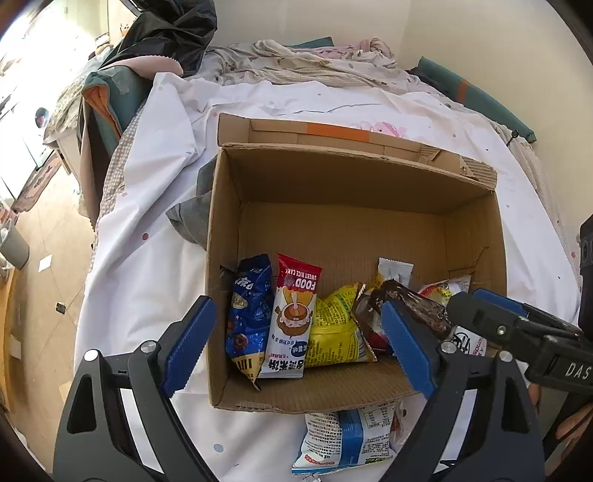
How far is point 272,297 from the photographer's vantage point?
0.588ft

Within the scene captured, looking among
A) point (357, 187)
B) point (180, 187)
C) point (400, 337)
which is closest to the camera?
point (400, 337)

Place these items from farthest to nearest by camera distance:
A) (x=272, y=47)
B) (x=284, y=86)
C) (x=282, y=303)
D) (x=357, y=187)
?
(x=272, y=47), (x=284, y=86), (x=357, y=187), (x=282, y=303)

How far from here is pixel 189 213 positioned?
0.250 meters

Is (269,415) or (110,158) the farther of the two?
(110,158)

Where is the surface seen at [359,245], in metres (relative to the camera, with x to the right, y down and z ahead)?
(0.070, 0.008, 0.253)

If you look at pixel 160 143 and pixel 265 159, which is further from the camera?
pixel 160 143

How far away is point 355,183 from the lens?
20.5 centimetres

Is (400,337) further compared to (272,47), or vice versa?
(272,47)

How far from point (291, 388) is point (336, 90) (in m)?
0.800

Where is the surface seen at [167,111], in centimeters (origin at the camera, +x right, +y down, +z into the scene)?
(-25.1, -24.3, 34.0)

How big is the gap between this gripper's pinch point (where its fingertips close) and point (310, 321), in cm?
6.0

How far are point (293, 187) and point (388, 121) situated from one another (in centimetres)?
48.2

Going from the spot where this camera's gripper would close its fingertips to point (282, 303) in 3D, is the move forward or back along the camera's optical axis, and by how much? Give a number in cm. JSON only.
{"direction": "forward", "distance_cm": 3.5}

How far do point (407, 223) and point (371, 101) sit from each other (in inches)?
22.25

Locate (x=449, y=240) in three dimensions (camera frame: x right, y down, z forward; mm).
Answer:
(209, 4, 264)

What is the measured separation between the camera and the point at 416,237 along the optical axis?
0.873 ft

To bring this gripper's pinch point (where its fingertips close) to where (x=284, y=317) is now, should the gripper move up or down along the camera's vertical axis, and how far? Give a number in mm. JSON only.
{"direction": "down", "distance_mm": 25}

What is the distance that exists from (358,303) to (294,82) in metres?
0.757

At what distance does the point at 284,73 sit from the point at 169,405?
2.950ft

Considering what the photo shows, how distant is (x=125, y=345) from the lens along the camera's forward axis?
0.188m

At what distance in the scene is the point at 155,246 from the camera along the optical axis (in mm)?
256

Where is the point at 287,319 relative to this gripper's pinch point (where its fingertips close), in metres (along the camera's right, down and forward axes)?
(-0.007, 0.027, 0.034)

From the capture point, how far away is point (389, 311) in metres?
0.103

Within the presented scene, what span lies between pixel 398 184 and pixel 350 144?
15.7cm

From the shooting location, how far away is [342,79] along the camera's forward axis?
0.660 metres

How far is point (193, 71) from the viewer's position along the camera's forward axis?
501 mm
